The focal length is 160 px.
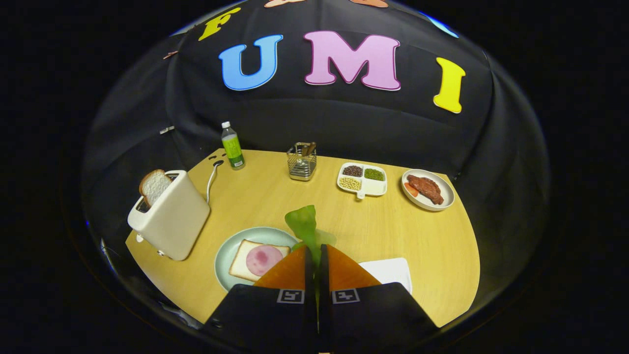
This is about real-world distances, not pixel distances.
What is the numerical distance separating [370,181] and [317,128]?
1.074 feet

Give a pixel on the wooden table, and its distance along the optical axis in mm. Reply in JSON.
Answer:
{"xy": [417, 235], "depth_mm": 324}

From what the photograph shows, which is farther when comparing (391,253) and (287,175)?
(287,175)

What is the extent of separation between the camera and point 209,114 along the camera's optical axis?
63.8 centimetres

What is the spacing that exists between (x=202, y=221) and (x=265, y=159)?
1.315 ft

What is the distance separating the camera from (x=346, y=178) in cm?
49.8

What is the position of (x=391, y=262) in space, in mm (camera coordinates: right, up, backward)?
(151, -186, -271)

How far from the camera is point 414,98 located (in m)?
0.446

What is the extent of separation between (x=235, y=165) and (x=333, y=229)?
45.7 centimetres

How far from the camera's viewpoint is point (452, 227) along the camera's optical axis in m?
0.324

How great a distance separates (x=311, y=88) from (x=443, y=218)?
67.1 cm

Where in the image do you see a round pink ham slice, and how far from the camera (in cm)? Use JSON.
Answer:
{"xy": [263, 258], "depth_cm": 26.4}

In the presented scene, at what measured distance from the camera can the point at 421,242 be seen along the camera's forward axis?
12.06 inches

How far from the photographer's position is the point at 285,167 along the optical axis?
58.8 centimetres

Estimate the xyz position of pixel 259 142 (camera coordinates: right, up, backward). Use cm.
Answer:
(-28.2, 22.7, -71.3)

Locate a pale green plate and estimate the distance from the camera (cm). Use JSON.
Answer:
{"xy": [227, 250], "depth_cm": 26.9}

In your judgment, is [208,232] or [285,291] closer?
[285,291]

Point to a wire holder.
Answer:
(301, 162)

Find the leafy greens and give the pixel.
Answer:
(303,223)

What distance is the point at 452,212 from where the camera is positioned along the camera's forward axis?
0.370 meters

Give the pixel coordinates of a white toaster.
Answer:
[171,221]

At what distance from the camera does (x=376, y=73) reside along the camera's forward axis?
16.31 inches
